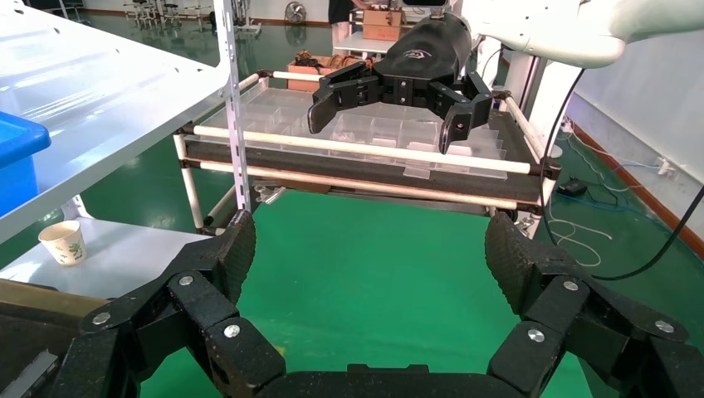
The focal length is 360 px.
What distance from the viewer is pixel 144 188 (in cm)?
232.0

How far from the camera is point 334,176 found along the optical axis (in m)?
1.024

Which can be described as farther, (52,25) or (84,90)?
(52,25)

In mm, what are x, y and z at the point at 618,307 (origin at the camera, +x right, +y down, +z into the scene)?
(73, 29, 99)

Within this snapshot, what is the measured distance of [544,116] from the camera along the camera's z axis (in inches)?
62.57

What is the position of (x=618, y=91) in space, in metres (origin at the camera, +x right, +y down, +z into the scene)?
(2.012, -0.850, 2.714)

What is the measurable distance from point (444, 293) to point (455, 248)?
129 millimetres

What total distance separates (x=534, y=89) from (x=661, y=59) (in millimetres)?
1321

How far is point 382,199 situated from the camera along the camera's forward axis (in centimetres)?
104.7

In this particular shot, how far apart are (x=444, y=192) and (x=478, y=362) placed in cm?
53.7

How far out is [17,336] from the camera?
59.0 centimetres

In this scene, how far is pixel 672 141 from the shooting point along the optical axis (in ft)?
7.199

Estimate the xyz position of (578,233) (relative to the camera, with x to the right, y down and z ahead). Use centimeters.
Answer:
(129.6, 17.3, 206.3)

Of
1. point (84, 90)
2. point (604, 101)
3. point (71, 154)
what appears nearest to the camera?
point (71, 154)

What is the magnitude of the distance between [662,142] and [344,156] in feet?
7.668

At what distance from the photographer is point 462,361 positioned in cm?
51.9

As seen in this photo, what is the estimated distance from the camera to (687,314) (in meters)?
1.625

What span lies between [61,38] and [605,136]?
130.80 inches

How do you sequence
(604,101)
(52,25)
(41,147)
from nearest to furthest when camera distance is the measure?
(41,147)
(52,25)
(604,101)

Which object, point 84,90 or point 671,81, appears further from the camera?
point 671,81

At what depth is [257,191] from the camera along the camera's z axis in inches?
41.27

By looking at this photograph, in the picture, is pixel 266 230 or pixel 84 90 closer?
pixel 84 90

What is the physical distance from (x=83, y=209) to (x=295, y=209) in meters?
0.599
